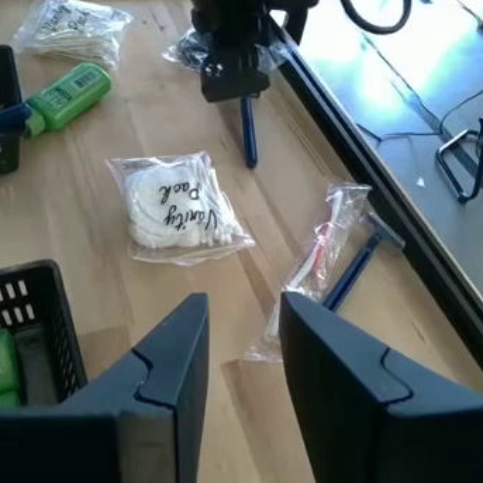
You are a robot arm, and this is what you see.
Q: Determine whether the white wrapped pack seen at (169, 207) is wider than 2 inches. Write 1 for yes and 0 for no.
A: 1
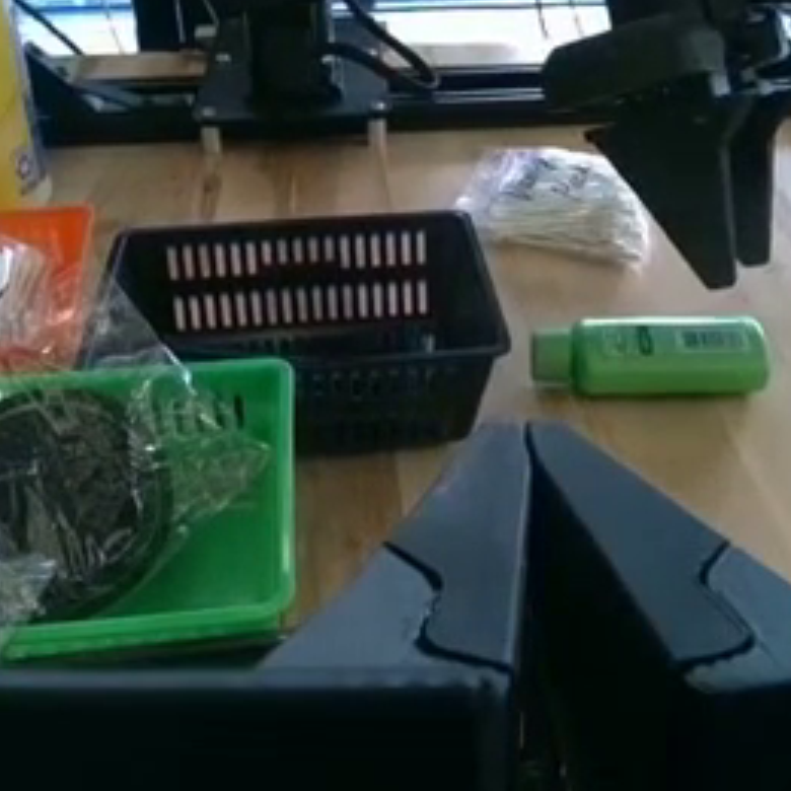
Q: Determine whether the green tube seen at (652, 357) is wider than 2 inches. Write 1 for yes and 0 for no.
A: 0
